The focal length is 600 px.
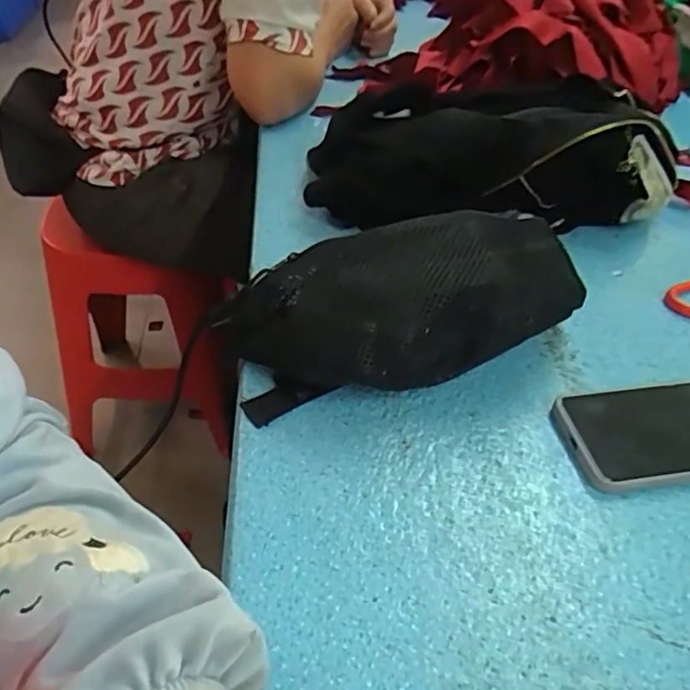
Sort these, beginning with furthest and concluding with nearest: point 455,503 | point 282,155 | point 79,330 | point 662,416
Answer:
point 79,330 > point 282,155 > point 662,416 > point 455,503

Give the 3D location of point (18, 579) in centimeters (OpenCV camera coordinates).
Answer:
(-13.0, 9.4, 23.2)

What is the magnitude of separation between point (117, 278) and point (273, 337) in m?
0.62

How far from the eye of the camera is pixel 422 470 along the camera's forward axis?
382 millimetres

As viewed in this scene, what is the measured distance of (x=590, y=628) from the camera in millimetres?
311

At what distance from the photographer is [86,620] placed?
216 millimetres

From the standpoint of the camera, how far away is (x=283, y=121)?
741 mm

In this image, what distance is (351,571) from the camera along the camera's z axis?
1.078 feet

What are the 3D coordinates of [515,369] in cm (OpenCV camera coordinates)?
(12.7, 1.9, 45.3)

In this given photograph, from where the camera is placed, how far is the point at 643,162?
22.20 inches

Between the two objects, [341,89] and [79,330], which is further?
[79,330]

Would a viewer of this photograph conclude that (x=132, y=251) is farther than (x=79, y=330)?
No

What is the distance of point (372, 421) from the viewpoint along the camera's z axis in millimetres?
409

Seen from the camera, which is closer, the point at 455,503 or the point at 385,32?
the point at 455,503

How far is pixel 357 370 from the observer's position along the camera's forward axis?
0.38 meters

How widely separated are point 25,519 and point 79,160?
68.9cm

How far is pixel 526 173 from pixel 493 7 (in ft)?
1.02

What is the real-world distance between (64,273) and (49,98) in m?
0.25

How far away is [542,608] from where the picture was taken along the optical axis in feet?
1.04

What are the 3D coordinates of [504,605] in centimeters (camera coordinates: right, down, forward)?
(8.6, 14.1, 31.8)

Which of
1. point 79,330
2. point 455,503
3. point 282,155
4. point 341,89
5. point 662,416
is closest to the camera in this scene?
point 455,503

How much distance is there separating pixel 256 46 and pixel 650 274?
0.46 metres

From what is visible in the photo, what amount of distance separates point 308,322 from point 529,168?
278 mm
